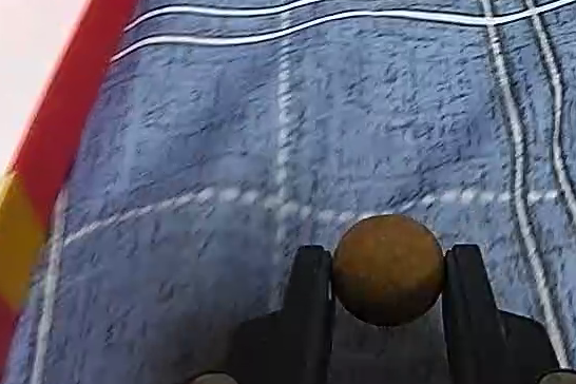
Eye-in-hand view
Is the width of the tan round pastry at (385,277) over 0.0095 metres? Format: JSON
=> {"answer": true}
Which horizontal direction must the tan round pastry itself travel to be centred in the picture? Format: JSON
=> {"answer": "left"}
